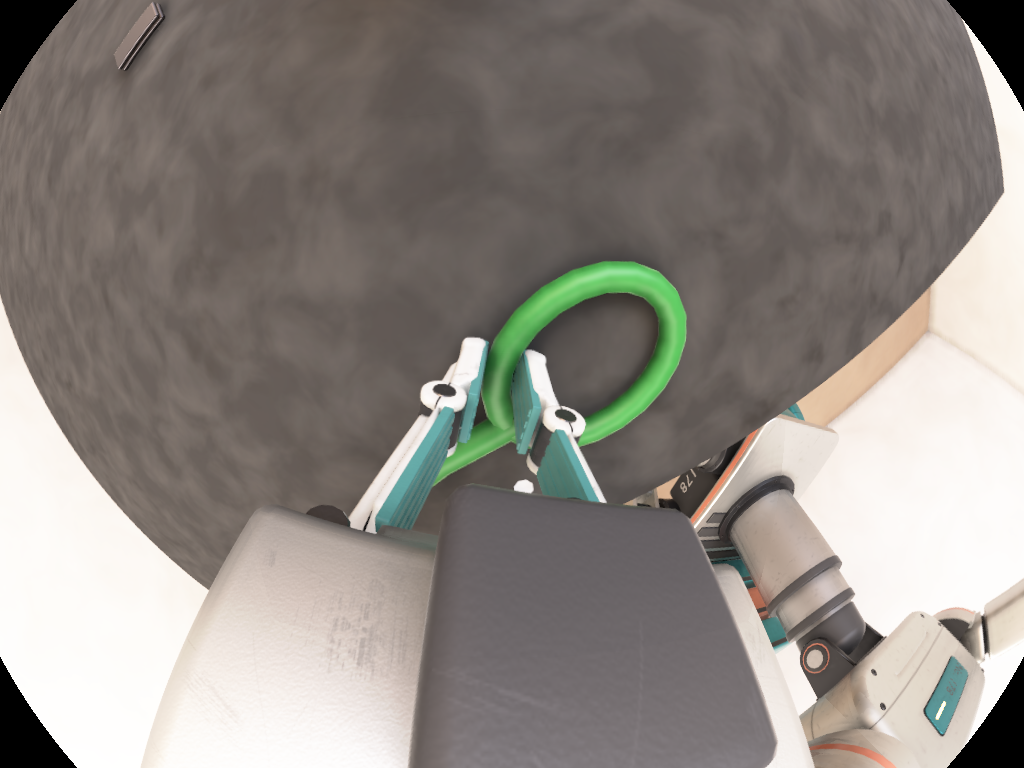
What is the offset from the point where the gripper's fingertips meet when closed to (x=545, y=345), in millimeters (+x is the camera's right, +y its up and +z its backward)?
(24, 18, -13)

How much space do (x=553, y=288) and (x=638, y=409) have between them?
0.279 ft

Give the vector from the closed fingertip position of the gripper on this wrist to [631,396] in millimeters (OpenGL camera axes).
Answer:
(74, -9, -17)

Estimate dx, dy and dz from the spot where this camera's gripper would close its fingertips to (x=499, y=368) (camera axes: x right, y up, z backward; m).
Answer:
(0.000, 0.005, 0.000)

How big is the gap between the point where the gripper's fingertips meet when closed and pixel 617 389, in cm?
7.5

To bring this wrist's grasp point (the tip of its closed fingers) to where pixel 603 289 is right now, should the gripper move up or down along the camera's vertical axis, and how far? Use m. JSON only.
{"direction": "up", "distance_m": 0.042}

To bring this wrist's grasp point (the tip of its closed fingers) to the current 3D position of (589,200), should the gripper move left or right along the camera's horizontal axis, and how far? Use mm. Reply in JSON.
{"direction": "right", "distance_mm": 44}

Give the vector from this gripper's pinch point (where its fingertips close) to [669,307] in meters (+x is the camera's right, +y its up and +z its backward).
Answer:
(0.086, 0.037, 0.011)

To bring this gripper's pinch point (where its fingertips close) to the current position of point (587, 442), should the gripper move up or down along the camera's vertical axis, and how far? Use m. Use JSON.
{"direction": "down", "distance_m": 0.036}

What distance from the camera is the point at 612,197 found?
0.150 metres

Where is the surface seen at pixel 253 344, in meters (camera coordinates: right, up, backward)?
(-0.160, 0.024, -0.175)

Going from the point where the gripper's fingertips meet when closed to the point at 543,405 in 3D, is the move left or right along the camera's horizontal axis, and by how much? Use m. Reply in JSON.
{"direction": "right", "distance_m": 0.019}

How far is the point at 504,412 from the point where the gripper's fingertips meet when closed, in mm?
21

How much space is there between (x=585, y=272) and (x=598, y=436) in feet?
0.306

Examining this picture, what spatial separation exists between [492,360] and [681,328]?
0.330ft

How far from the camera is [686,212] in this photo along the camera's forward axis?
6.02 inches

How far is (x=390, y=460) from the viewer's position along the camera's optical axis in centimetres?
9.7

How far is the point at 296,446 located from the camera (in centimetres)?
21.2

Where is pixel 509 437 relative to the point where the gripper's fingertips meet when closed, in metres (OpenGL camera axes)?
(0.005, -0.032, -0.019)

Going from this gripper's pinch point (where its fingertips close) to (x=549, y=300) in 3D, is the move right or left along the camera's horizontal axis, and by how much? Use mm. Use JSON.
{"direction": "right", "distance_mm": 23}
